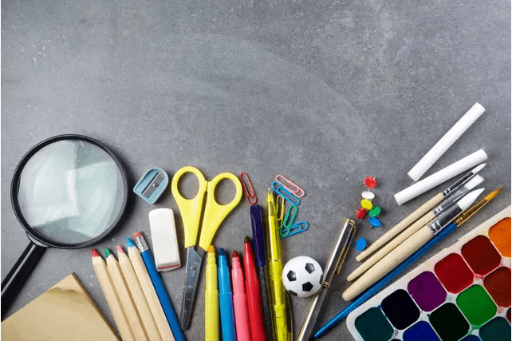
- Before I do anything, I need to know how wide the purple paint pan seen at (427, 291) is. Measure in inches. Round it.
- 1 in
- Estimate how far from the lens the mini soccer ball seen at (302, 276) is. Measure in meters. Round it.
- 0.61 m
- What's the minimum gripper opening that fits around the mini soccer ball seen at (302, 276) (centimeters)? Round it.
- 3 cm
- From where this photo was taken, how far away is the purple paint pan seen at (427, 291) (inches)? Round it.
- 24 in
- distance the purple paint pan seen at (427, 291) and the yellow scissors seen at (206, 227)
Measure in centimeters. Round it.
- 19 cm
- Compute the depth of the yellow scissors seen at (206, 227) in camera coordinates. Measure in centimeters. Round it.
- 64 cm
